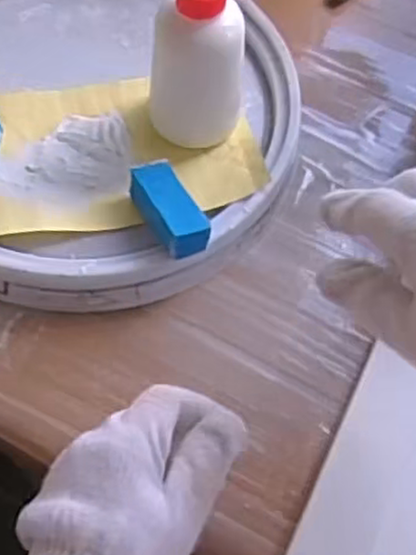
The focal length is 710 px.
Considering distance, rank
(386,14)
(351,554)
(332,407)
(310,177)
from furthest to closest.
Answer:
1. (386,14)
2. (310,177)
3. (332,407)
4. (351,554)

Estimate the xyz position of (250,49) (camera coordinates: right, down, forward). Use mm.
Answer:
(31, -166, 529)

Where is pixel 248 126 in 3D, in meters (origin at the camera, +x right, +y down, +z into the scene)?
(0.028, -0.105, 0.502)

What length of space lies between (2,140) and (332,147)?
0.776 feet

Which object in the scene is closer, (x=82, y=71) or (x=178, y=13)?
(x=178, y=13)

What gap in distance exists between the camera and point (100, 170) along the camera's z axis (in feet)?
1.57

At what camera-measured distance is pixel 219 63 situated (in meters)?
0.44

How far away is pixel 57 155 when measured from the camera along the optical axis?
48.0 centimetres

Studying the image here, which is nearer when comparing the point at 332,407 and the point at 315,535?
the point at 315,535

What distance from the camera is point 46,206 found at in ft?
1.51

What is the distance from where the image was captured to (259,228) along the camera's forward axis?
1.599 ft

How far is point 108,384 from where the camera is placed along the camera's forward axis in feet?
1.42

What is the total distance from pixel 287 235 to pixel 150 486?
22.6cm

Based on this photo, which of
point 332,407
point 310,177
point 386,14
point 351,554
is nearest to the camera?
point 351,554

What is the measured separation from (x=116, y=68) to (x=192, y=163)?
10.8 cm

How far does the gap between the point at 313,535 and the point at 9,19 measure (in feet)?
1.39

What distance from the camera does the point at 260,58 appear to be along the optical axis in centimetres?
52.5

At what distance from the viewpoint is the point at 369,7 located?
0.60 meters

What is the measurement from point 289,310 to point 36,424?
6.84 inches

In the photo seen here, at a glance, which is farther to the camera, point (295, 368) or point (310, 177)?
point (310, 177)

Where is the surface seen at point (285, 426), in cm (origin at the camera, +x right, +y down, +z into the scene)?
(4.6, 9.0, 42.8)

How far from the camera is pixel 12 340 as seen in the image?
43.4cm

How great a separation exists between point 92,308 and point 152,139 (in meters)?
0.13
